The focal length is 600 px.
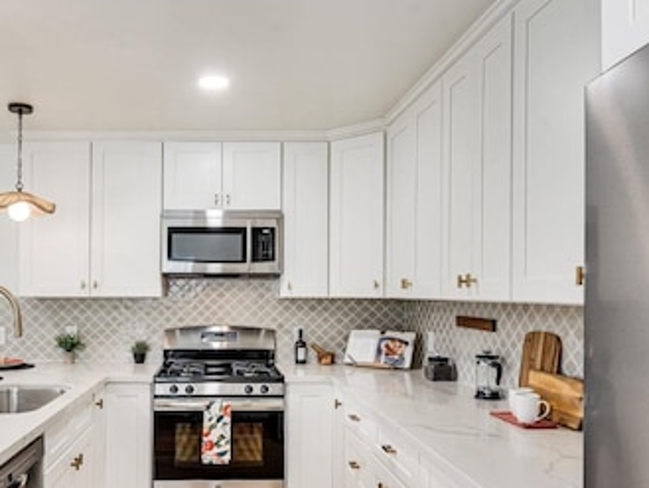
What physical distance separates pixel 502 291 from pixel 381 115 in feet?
5.92

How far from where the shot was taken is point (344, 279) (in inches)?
154

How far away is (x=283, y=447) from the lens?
349cm

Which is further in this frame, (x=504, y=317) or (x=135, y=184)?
(x=135, y=184)

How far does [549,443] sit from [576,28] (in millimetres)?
1226

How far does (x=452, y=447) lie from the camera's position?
192 cm

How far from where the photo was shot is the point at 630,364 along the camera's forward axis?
0.89 m

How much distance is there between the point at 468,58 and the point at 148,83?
148cm

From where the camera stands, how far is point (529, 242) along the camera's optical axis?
209 cm

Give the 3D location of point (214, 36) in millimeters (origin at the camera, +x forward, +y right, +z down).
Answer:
(2453, -460, -837)

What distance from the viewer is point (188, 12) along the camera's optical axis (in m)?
2.23

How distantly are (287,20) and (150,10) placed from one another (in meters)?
0.52

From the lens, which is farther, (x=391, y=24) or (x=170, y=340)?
(x=170, y=340)

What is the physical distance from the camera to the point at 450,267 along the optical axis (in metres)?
2.76

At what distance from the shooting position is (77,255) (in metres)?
3.73

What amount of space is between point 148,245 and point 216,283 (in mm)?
583

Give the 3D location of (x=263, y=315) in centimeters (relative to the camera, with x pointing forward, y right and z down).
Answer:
(420, -45, 50)

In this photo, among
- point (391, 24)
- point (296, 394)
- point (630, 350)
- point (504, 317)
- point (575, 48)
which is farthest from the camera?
point (296, 394)

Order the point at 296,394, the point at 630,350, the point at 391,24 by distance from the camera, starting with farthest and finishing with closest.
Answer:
1. the point at 296,394
2. the point at 391,24
3. the point at 630,350

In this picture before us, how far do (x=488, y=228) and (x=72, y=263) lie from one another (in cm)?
262

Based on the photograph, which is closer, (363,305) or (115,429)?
(115,429)

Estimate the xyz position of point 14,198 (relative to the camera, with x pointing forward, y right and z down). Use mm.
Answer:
(2922, -1613, -241)

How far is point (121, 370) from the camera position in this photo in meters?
3.66
